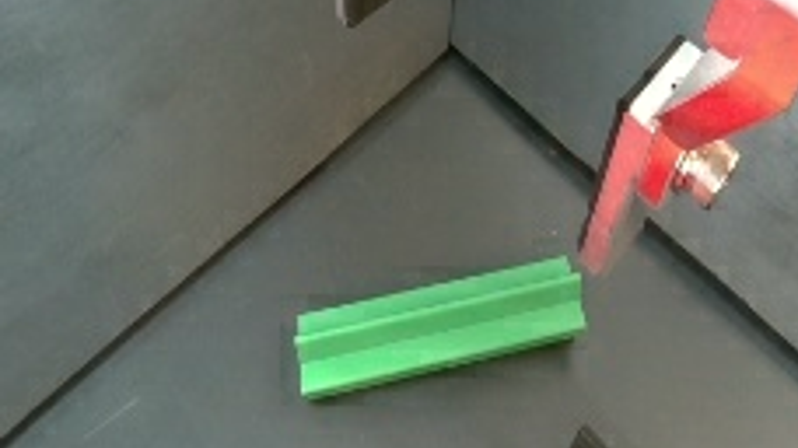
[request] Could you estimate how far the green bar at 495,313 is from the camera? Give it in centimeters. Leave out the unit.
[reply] 29.0
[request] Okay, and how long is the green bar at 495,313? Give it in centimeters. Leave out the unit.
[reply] 15.0
